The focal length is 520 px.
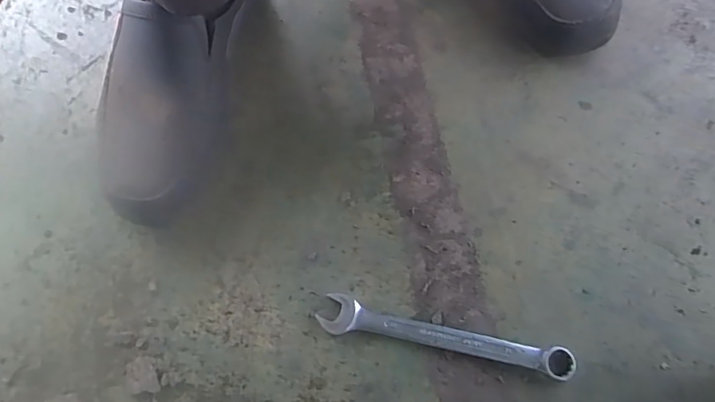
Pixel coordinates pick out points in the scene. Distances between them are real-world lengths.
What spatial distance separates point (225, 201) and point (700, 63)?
1.282ft

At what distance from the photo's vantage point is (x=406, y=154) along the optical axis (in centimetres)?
40.6

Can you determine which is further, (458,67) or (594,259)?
(458,67)

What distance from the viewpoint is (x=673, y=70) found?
417 mm

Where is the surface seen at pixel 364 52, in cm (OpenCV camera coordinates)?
(0.6, -12.5, 43.7)

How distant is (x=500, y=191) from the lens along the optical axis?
0.391 meters

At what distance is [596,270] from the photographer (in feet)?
1.176

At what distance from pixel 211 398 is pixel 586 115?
1.139 ft

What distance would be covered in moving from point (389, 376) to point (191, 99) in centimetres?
23.8

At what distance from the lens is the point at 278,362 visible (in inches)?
14.19

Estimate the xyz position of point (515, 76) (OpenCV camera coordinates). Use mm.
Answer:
(128, -100, 422)

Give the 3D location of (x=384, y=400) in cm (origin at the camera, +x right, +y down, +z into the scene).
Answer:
(1.8, 13.2, 34.6)

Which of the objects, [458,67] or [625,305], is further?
[458,67]

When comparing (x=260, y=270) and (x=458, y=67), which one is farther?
(x=458, y=67)

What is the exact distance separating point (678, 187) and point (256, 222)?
0.313 meters

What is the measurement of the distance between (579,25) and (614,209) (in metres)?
0.139

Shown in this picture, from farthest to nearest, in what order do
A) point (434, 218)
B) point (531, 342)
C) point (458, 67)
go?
point (458, 67), point (434, 218), point (531, 342)

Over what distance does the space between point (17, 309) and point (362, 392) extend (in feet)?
0.853

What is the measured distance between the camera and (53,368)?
0.366 m

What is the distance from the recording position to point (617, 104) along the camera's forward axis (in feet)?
1.350

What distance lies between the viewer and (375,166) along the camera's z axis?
40.3cm

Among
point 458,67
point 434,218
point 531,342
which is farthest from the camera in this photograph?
point 458,67

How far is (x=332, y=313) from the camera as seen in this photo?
0.363 metres
